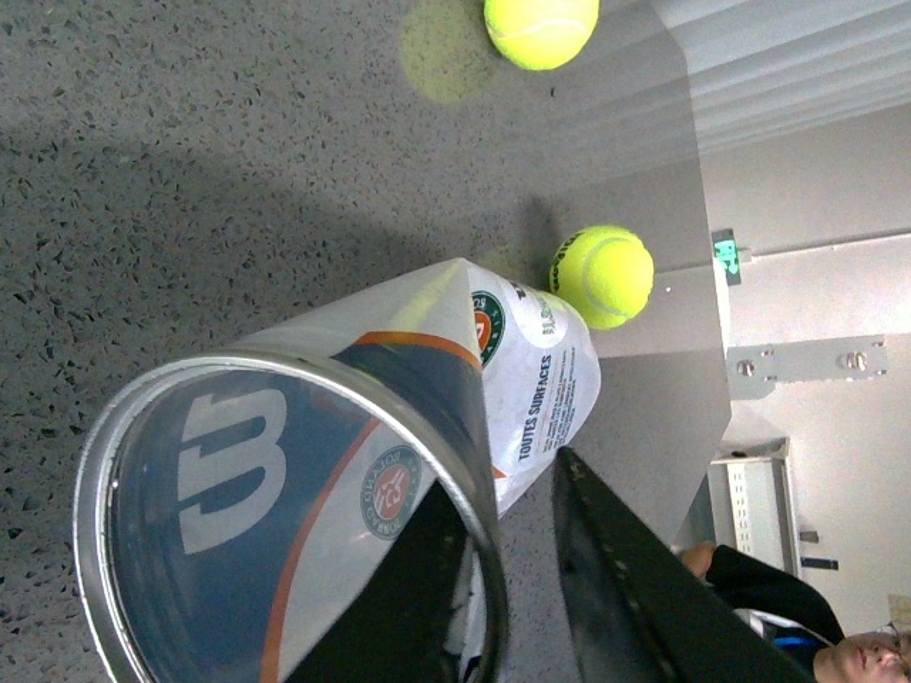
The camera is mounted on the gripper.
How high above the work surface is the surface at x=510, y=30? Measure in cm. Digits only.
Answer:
2.1
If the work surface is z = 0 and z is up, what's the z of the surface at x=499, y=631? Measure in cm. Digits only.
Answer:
11.1
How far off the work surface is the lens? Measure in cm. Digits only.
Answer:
15.0
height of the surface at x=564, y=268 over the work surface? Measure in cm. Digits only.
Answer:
2.0
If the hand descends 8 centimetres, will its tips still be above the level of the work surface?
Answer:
yes
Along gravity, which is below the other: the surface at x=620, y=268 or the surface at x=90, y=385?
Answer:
surface at x=90, y=385
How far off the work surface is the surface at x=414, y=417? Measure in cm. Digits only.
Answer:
10.2
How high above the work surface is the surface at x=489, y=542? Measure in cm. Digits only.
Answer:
11.1
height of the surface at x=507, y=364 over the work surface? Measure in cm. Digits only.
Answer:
5.7
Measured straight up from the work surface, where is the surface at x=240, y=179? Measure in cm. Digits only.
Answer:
0.0
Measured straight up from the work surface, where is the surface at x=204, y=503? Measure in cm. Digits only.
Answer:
2.9
